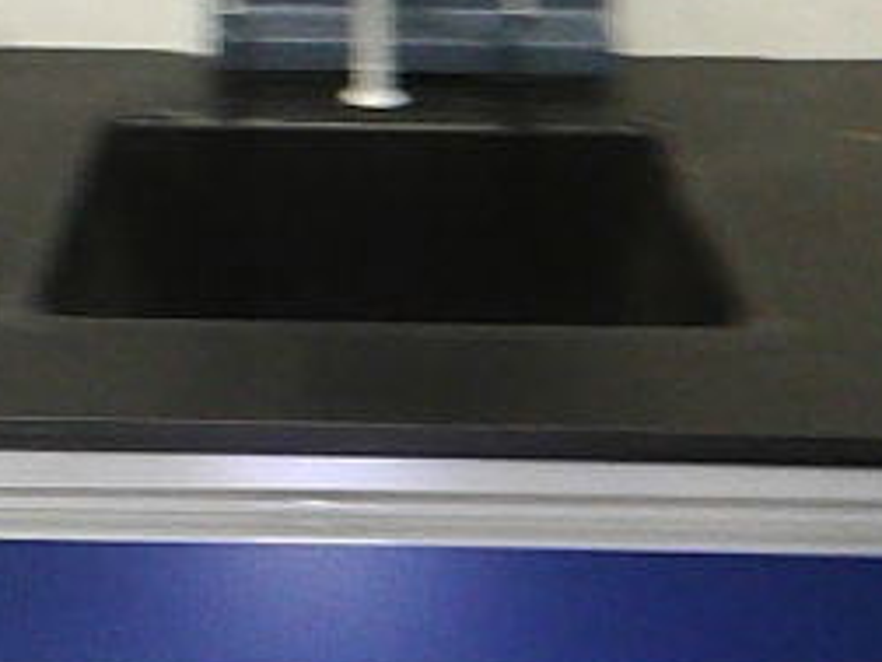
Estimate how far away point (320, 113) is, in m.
1.556
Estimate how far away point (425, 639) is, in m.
1.170
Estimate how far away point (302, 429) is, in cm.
107.6
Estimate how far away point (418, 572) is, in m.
1.145
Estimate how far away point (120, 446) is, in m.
1.091
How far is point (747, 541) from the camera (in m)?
1.137
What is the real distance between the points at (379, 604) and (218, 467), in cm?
15.0
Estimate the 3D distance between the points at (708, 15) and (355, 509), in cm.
79.5
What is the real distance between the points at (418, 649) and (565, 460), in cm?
17.6
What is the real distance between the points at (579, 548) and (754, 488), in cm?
12.0
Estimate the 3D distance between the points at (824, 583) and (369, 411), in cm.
34.0
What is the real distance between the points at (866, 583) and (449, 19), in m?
0.726
